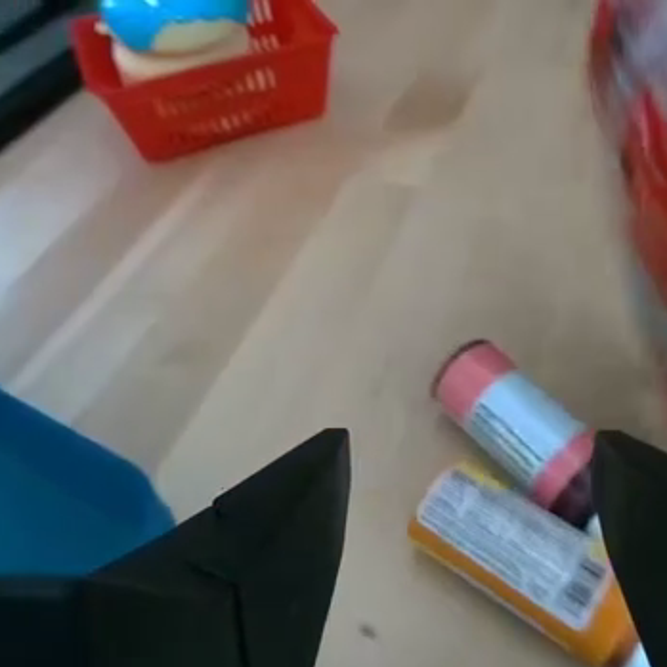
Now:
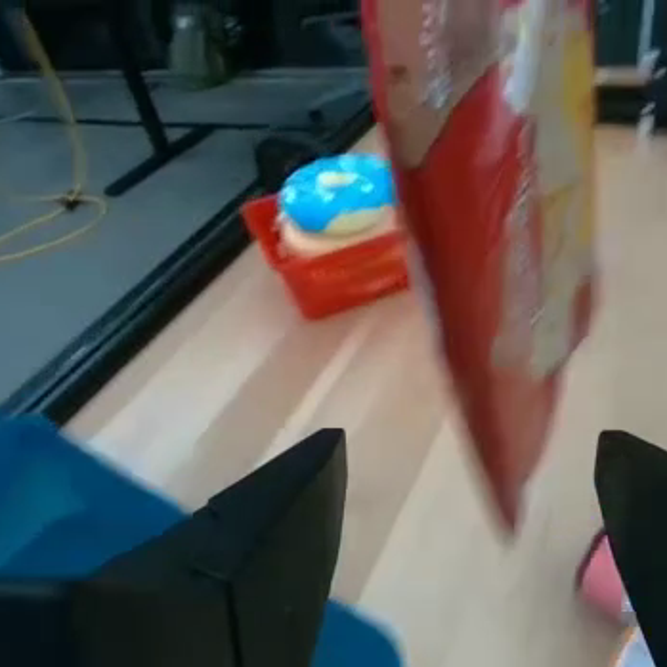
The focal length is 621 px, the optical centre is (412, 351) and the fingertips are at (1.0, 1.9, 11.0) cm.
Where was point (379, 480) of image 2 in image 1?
[207, 332]
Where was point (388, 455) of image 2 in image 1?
[222, 305]
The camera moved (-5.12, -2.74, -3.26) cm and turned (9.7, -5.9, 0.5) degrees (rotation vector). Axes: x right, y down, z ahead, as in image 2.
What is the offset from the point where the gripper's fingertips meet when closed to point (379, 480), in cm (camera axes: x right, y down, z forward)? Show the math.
Match in image 1: (207, 332)
Lens distortion: small
With the camera's turn undone = (207, 332) rotated by (-9.7, 5.9, -0.5) degrees = (275, 438)
Disparity in x = 275 - 379 = -104 px
Pixels from centre = 275 - 412 = -137 px
Depth = (focal length × move right - pixels from centre × move ahead) / disparity = (621 × (-5.12) - (-137) × (-3.26)) / (-104) = (-3179.52 - 446.62) / (-104) = -3626.14 / (-104) = 34.9 cm
Right of the camera = (x - centre x) × depth / focal length = (379 - 412) × 34.9 / 621 = -1.9 cm
Down from the camera = (y - centre y) × depth / focal length = (480 - 351) × 34.9 / 621 = 7.2 cm
Offset = (right, down, depth) - fingertips = (-1.9, 7.2, 34.9) - (1.0, 1.9, 11.0) = (-2.9, 5.3, 23.9) cm
Would closing now pinch that exact spot? no
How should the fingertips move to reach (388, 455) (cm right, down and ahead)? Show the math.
Match in image 1: (222, 305)
Lens distortion: small
With the camera's turn undone = (222, 305) rotated by (-9.7, 5.9, -0.5) degrees = (290, 412)
Disparity in x = 290 - 388 = -98 px
Pixels from centre = 290 - 412 = -122 px
Depth = (focal length × move right - pixels from centre × move ahead) / disparity = (621 × (-5.12) - (-122) × (-3.26)) / (-98) = (-3179.52 - 397.72) / (-98) = -3577.24 / (-98) = 36.5 cm
Right of the camera = (x - centre x) × depth / focal length = (388 - 412) × 36.5 / 621 = -1.4 cm
Down from the camera = (y - centre y) × depth / focal length = (455 - 351) × 36.5 / 621 = 6.1 cm
Offset = (right, down, depth) - fingertips = (-1.4, 6.1, 36.5) - (1.0, 1.9, 11.0) = (-2.4, 4.2, 25.5) cm
Would closing now pinch that exact spot? no
